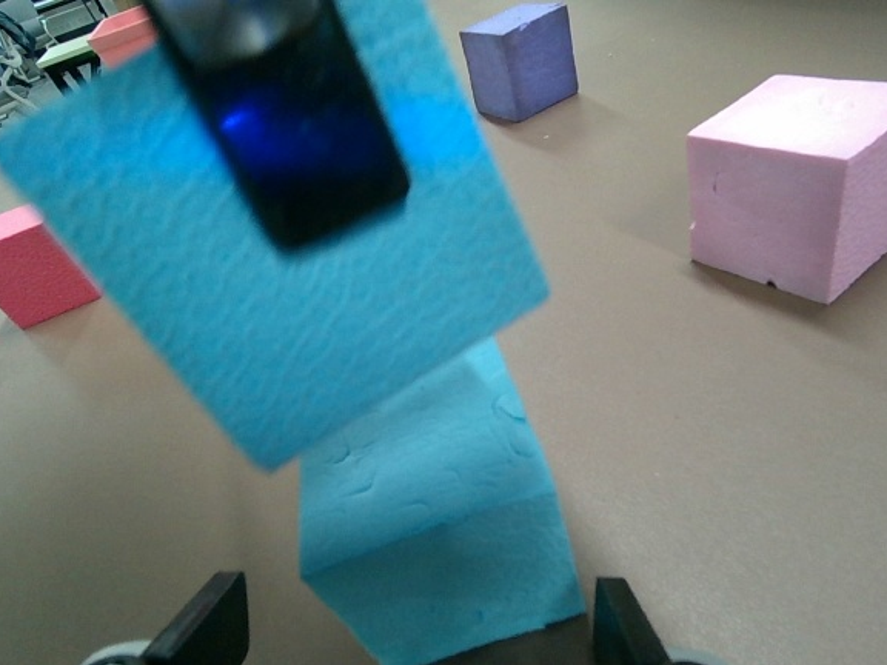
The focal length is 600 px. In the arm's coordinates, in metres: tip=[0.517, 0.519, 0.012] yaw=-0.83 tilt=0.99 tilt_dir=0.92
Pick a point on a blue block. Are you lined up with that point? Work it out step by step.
Blue block: pixel (433, 538)
Spot straight below the gripper: (426, 588)
Offset right in the picture: about 0.012 m
Offset up in the picture: about -0.006 m, ignoring height (the point only appears above the landing spot because of the viewpoint)
Picture right, in the arm's axes = (cos(yaw), sin(yaw)) = (cos(-0.83), sin(-0.83)) = (0.675, -0.738)
Picture up, in the arm's axes = (-sin(yaw), cos(yaw)) = (0.738, 0.675)
Move = offset right * picture right + offset up * picture up = 0.012 * (0.675, -0.738) + (-0.006) * (0.738, 0.675) = (0.004, -0.013) m
Goal = tip + move = (0.517, 0.519) + (0.004, -0.013) = (0.521, 0.506) m
Distance to move = sqrt(0.004^2 + (-0.013)^2) = 0.014 m
Lined up (within 0.02 m)? 0.014 < 0.02, so yes
